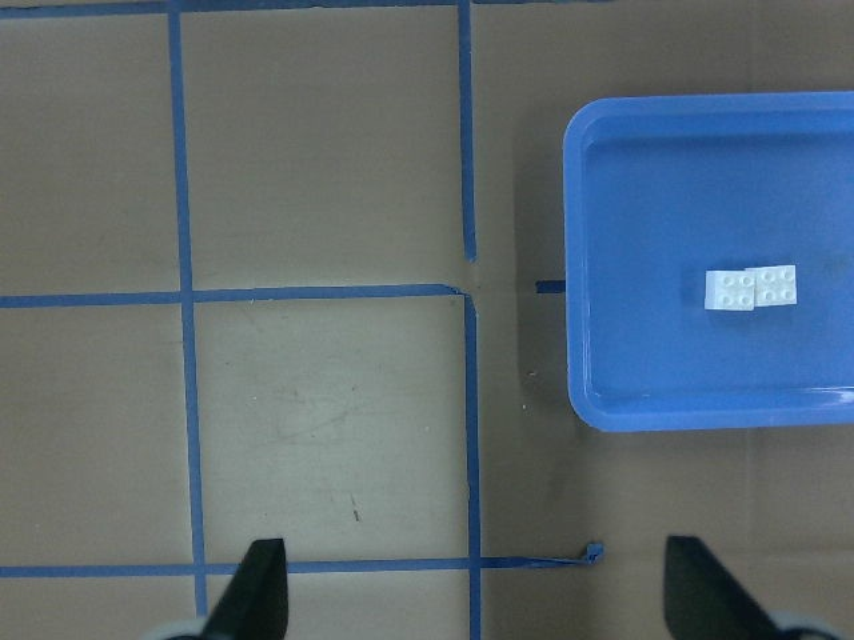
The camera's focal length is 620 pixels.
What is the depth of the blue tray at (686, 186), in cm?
49.3
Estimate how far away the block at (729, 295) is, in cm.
50.9
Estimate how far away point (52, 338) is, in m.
0.529
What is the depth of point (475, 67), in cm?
51.4
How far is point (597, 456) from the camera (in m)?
0.535
